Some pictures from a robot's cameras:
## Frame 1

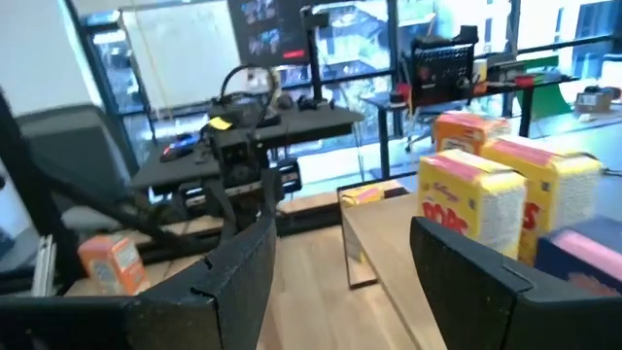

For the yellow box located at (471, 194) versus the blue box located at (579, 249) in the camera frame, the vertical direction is up.
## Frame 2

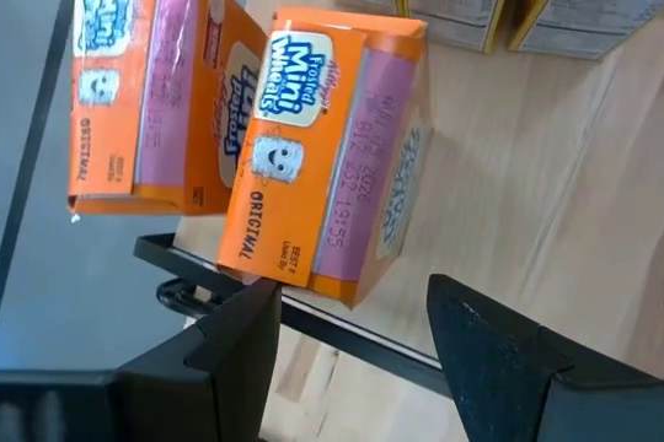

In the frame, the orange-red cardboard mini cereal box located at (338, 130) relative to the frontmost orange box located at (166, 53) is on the right.
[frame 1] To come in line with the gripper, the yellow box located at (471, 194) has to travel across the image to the left.
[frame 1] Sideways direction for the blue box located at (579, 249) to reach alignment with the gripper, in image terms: left.
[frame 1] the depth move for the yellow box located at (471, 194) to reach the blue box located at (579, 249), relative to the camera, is closer
